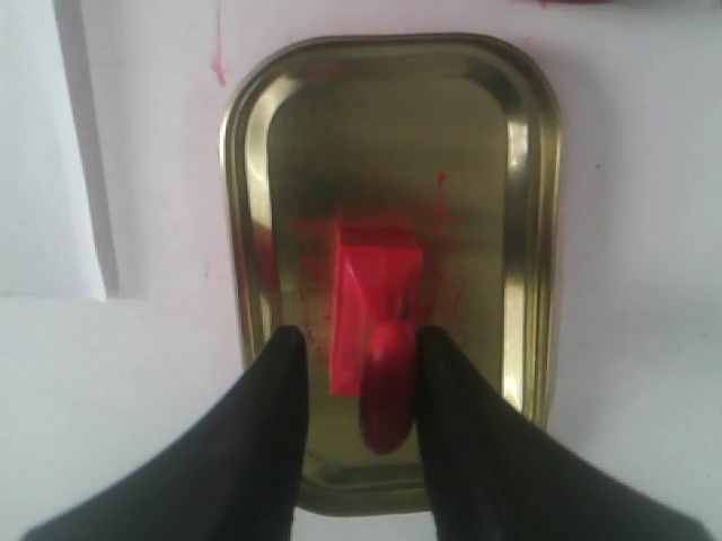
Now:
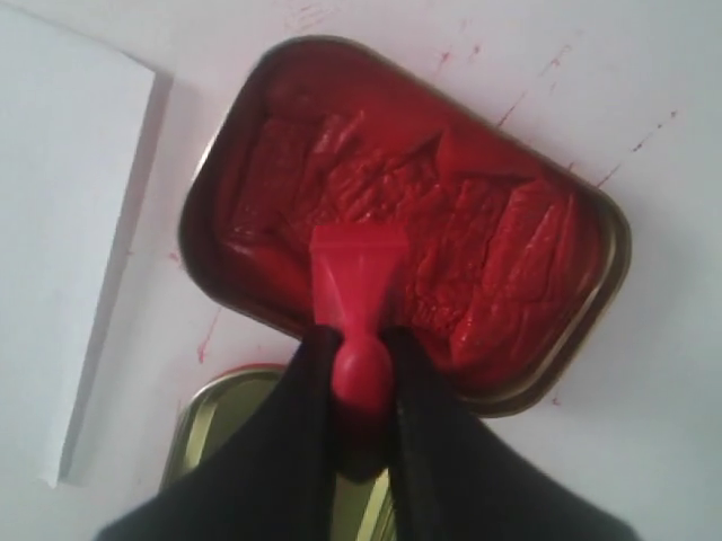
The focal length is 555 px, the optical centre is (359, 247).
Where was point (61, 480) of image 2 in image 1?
[112, 296]
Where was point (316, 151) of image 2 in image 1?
out of view
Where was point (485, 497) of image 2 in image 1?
on the gripper
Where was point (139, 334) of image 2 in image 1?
[131, 66]
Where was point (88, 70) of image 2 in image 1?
out of view
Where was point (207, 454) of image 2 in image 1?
[275, 209]
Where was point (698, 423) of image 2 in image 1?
out of view
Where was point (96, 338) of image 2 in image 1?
[81, 87]
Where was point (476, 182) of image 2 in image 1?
out of view
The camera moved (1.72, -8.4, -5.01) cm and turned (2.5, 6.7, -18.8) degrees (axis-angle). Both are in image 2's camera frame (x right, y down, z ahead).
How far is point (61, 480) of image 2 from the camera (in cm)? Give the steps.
In image 1: (112, 296)
Lens distortion: small
Without the rotation = (112, 296) rotated by (-2.5, -6.7, 18.8) degrees = (23, 225)
Parallax in y = 225 - 480 = -255 px
Pixels from centre = 225 - 247 = -22 px
Depth = (focal length · move down - pixels from centre · move ahead) / parallax = (555 · (-8.4) - (-22) · (-5.01)) / (-255) = (-4662 - 110.22) / (-255) = -4772.22 / (-255) = 18.7 cm
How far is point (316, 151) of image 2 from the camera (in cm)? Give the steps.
In image 1: out of view, so can't triangulate
Estimated depth ≈ 16.4 cm
